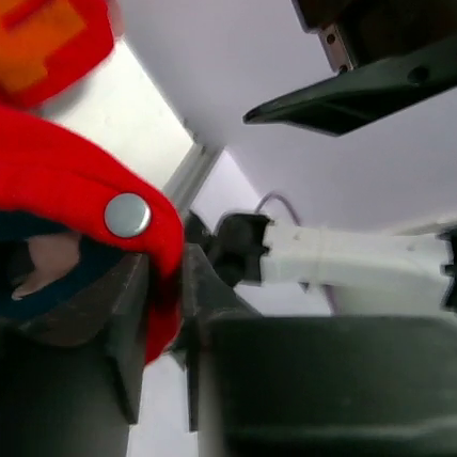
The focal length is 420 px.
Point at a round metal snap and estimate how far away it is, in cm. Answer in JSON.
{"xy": [127, 215], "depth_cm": 13.2}
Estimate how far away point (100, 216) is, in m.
0.13
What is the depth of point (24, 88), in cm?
42.3
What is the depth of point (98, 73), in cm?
60.0
